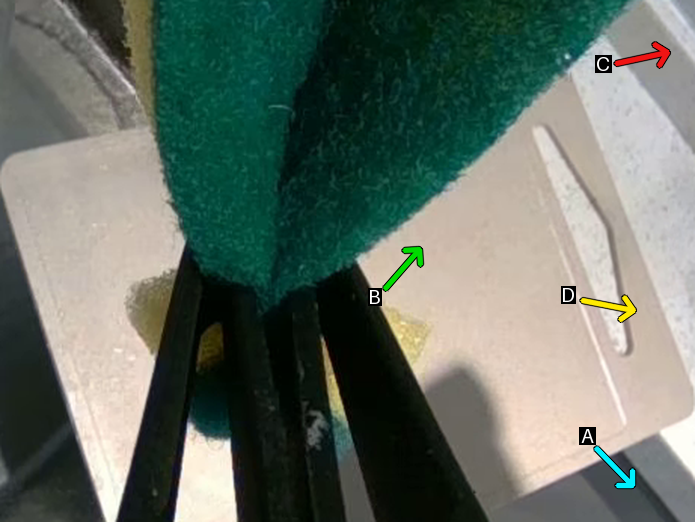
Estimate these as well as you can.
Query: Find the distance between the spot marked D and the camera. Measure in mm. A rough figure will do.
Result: 623
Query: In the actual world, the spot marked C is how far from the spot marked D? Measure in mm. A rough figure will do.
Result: 167
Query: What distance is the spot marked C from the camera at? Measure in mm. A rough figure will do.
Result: 658
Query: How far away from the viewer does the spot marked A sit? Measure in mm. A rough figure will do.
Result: 673
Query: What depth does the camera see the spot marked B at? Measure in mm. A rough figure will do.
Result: 577
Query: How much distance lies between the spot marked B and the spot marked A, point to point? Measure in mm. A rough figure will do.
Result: 230
